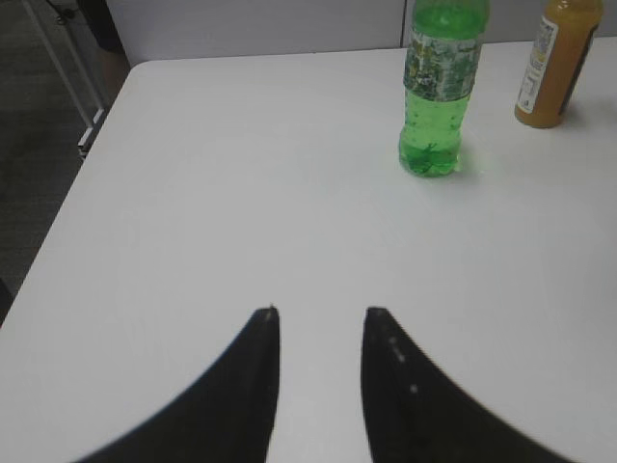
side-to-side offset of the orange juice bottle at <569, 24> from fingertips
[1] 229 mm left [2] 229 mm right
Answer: [2] 229 mm right
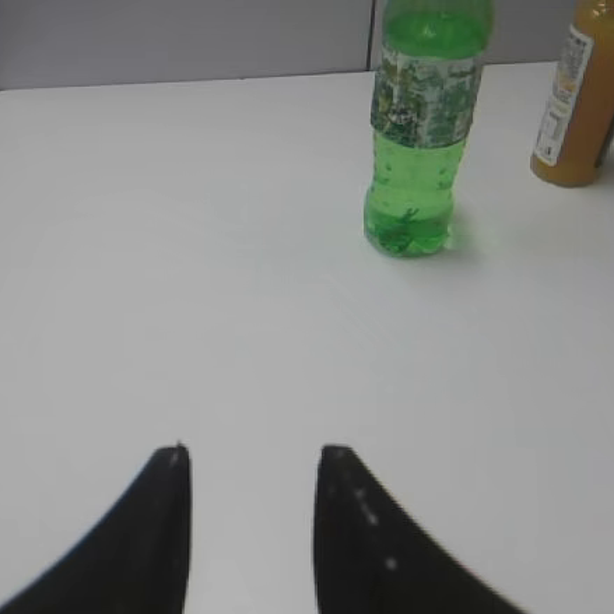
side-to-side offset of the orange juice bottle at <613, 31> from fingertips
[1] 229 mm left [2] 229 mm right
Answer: [2] 229 mm right
